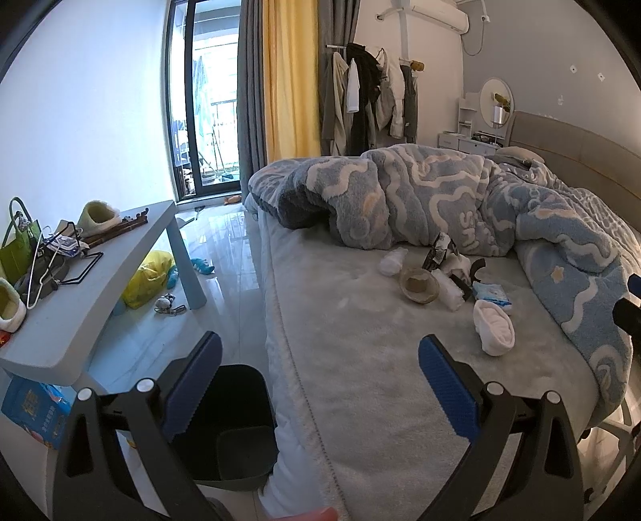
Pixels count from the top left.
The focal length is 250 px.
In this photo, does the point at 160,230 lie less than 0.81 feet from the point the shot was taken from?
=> no
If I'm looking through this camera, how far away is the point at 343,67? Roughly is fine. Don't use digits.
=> five feet
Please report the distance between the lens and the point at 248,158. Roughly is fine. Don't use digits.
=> six feet
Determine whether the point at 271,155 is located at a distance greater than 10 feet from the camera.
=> no
